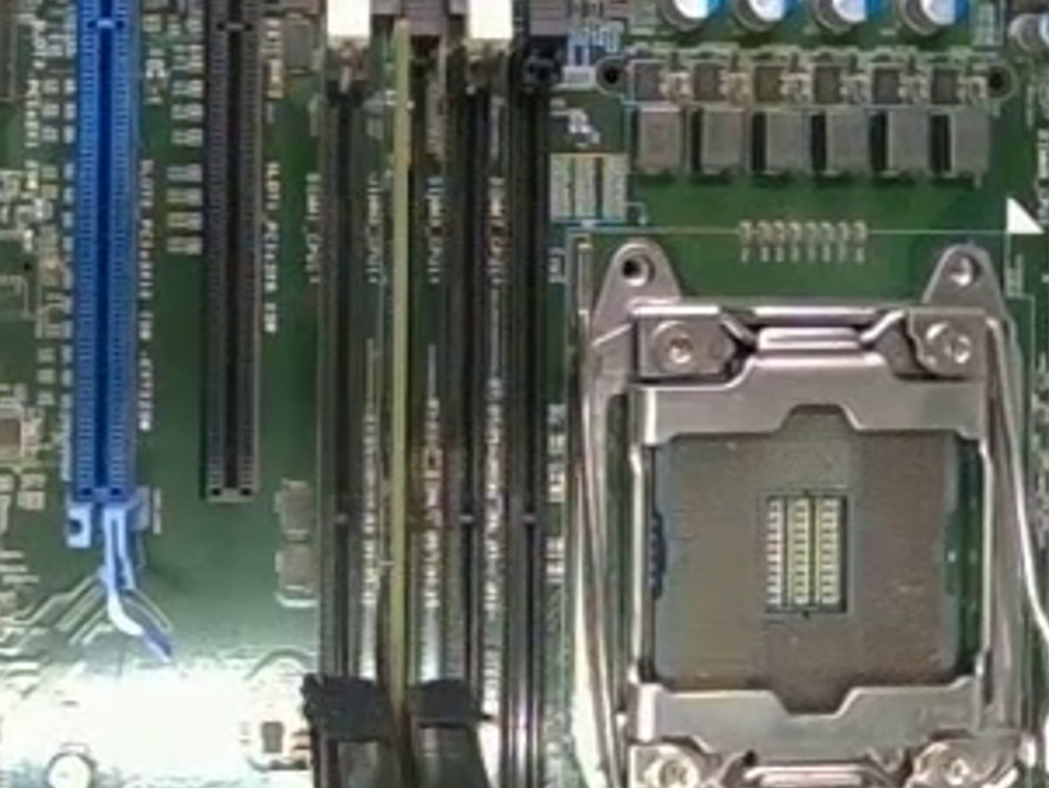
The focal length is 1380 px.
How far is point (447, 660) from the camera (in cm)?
23.0
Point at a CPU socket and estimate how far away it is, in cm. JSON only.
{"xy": [806, 597], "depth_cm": 23.2}
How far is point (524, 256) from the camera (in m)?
0.23
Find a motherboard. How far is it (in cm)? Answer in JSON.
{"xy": [629, 217], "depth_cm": 23.4}
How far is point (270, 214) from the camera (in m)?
0.23
